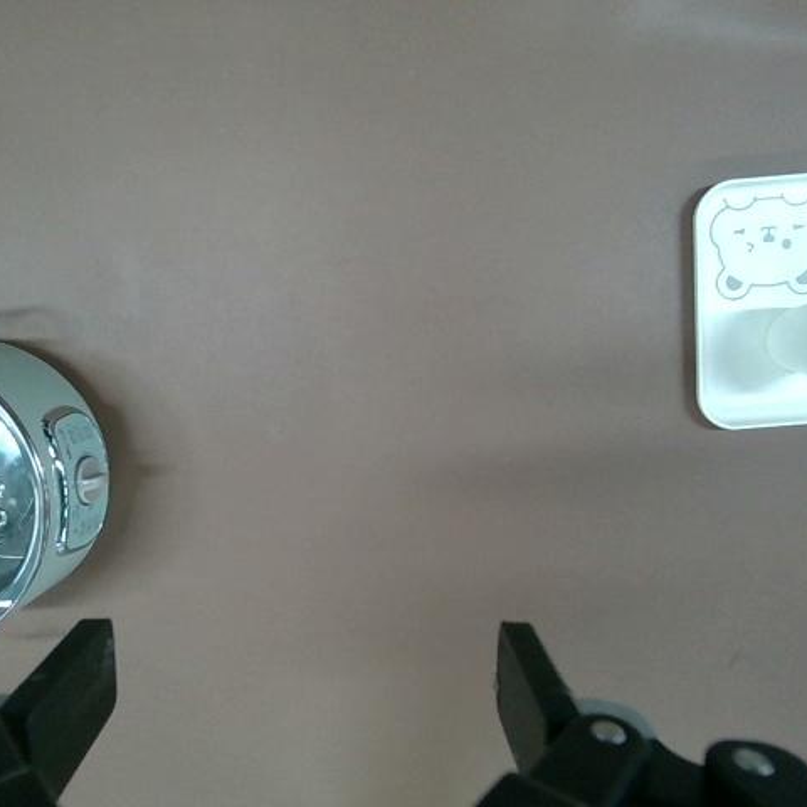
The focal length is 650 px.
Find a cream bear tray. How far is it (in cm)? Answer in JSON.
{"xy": [787, 244], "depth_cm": 57.8}
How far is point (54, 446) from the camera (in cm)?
51.1
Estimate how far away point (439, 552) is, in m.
0.624
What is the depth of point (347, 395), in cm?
61.2
